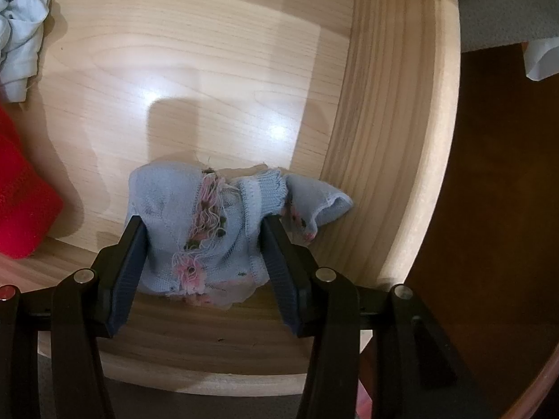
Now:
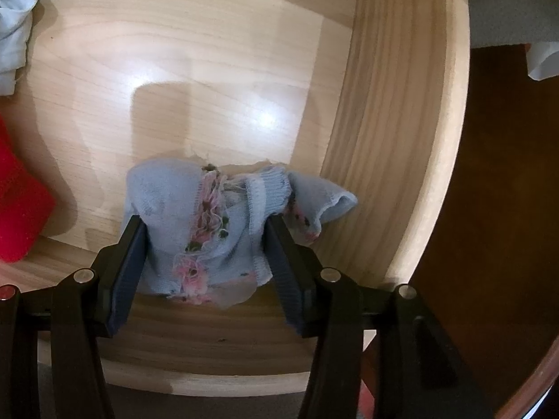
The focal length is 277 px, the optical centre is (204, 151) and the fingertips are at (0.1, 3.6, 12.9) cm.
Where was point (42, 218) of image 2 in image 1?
[50, 218]
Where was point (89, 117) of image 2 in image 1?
[97, 123]
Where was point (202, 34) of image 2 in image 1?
[204, 45]
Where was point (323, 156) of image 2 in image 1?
[323, 161]
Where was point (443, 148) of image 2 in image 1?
[433, 150]
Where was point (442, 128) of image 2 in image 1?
[432, 130]
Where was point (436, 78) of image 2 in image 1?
[426, 82]
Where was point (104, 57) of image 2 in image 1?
[111, 67]
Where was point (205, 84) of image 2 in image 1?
[208, 93]
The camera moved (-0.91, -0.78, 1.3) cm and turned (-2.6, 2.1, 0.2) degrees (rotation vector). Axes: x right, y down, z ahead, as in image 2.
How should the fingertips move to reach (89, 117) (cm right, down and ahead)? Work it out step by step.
In image 1: (97, 123)
Lens distortion: small
With the camera's turn undone = (97, 123) rotated by (2.6, -2.1, -0.2) degrees = (84, 110)
Shift in y = 110 - 117 = -7 px, too small to triangulate
Depth by eye ≈ 29.4 cm
Right of the camera ≈ -13.0 cm
Down from the camera ≈ -3.8 cm
Offset = (right, down, depth) - fingertips = (-13.0, -3.8, 29.4) - (0.1, 3.6, 12.9) = (-13.1, -7.4, 16.5) cm
Between the fingers? no
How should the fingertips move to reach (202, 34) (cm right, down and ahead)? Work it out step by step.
In image 1: (204, 45)
Lens distortion: small
With the camera's turn undone = (204, 45) rotated by (2.6, -2.1, -0.2) degrees = (193, 30)
Shift in x = 193 - 202 = -9 px, too small to triangulate
Depth by eye ≈ 28.6 cm
Right of the camera ≈ -0.3 cm
Down from the camera ≈ -12.8 cm
Offset = (right, down, depth) - fingertips = (-0.3, -12.8, 28.6) - (0.1, 3.6, 12.9) = (-0.4, -16.4, 15.7) cm
Between the fingers? no
